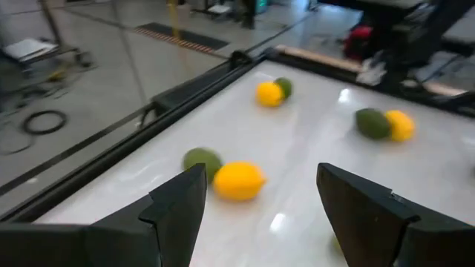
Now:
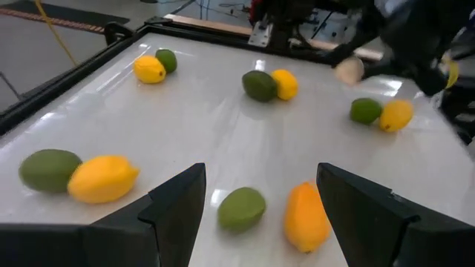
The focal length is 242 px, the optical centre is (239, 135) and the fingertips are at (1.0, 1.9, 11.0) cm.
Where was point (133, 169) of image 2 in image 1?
[262, 178]
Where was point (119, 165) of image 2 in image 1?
[253, 172]
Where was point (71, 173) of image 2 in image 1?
[217, 171]
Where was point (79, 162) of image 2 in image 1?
[221, 163]
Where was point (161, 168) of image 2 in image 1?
[280, 182]
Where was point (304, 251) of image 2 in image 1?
out of view
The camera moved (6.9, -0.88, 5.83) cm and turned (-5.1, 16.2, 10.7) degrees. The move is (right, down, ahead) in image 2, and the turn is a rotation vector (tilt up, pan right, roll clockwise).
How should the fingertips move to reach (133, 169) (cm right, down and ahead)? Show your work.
In image 1: (262, 178)
Lens distortion: small
Without the rotation = (262, 178) rotated by (5.1, -16.2, -10.7) degrees = (199, 158)
Shift in x = 199 − 133 = 66 px
Pixels from centre = 199 − 239 = -40 px
Depth = (focal length × move right − pixels from centre × move ahead) / shift = (242 × 6.9 − (-40) × 5.83) / 66 = (1669.8 − (-233.2)) / 66 = 1903 / 66 = 28.8 cm
Right of the camera = (x − centre x) × depth / focal length = (133 − 239) × 28.8 / 242 = -12.6 cm
Down from the camera = (y − centre y) × depth / focal length = (169 − 135) × 28.8 / 242 = 4.0 cm
From the fingertips = (right, down, depth) − fingertips = (-12.6, 4.0, 28.8) − (1.0, 1.9, 11.0) = (-13.6, 2.1, 17.8) cm
Between the fingers? no
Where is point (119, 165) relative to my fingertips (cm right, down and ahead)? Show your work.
In image 1: (253, 172)
Lens distortion: small
Without the rotation = (253, 172) rotated by (5.1, -16.2, -10.7) degrees = (189, 154)
Shift in x = 189 − 119 = 70 px
Pixels from centre = 189 − 239 = -50 px
Depth = (focal length × move right − pixels from centre × move ahead) / shift = (242 × 6.9 − (-50) × 5.83) / 70 = (1669.8 − (-291.5)) / 70 = 1961.3 / 70 = 28.0 cm
Right of the camera ≈ -14.1 cm
Down from the camera ≈ 3.4 cm
From the fingertips = (right, down, depth) − fingertips = (-14.1, 3.4, 28.0) − (1.0, 1.9, 11.0) = (-15.1, 1.5, 17.0) cm
Between the fingers? no
